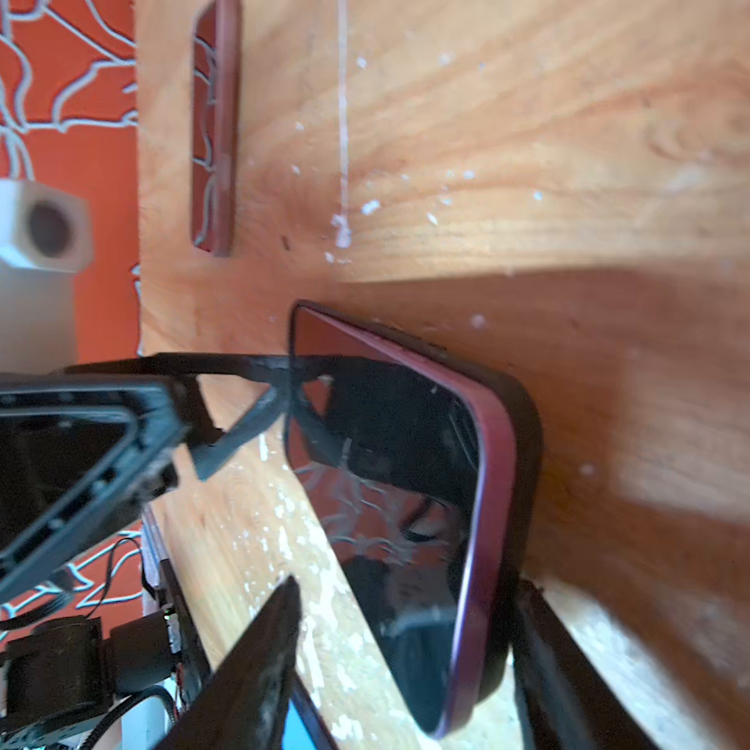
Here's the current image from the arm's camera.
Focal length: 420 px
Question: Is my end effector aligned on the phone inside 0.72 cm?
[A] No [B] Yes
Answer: A

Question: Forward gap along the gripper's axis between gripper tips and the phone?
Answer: 1.2 cm.

